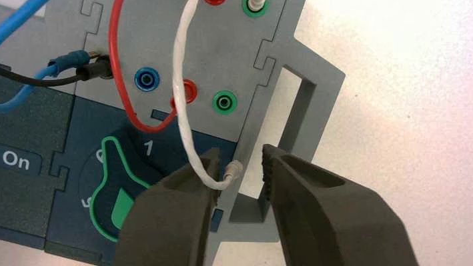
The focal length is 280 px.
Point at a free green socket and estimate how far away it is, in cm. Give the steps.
Position in the image: (225, 103)
Edges: (212, 102), (237, 102)
Apparent size = 237 - 212 = 25 px
True size ~ 1.4 cm
Distance = focal length * true size / apparent size = 280 * 1.4 / 25 = 15.7 cm
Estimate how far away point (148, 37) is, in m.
0.16
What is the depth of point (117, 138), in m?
0.15
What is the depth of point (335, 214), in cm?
7.3
